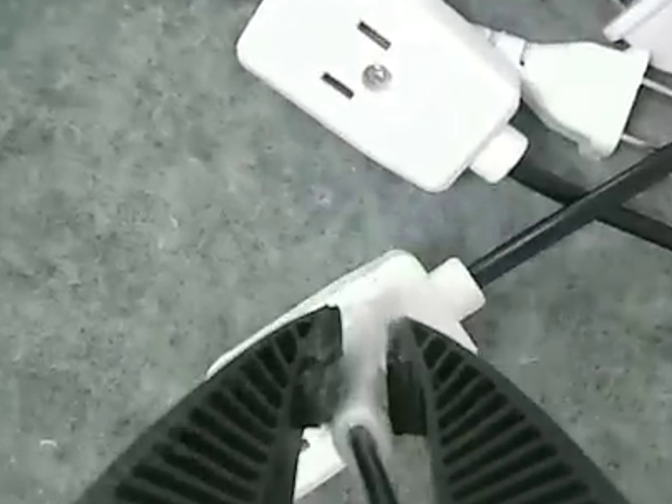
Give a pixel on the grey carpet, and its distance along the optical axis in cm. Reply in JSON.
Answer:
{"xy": [73, 186], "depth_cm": 15.6}

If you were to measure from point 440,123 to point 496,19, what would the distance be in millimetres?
32

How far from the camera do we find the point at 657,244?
5.98 inches

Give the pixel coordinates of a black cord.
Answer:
[652, 168]

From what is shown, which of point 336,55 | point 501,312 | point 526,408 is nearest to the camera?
point 526,408

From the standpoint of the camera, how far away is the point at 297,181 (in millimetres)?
156

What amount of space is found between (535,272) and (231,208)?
6.5 cm

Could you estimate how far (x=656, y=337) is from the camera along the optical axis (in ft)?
0.525

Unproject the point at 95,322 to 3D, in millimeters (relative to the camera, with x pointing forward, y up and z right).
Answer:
(160, -14, -49)

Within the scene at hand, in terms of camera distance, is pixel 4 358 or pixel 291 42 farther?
pixel 4 358

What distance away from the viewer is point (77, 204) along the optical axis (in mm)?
157

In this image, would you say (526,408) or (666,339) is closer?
(526,408)

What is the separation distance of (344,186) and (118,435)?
6.9cm

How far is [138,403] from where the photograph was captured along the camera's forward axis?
0.161m

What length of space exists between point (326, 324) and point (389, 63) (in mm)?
48

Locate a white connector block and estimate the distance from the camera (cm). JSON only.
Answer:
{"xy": [400, 289], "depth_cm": 14.5}

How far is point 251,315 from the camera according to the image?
0.159 meters

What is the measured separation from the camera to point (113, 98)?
15.4cm

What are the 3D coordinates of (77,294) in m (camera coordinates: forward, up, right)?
(0.159, -0.008, -0.052)

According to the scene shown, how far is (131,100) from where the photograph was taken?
0.506ft
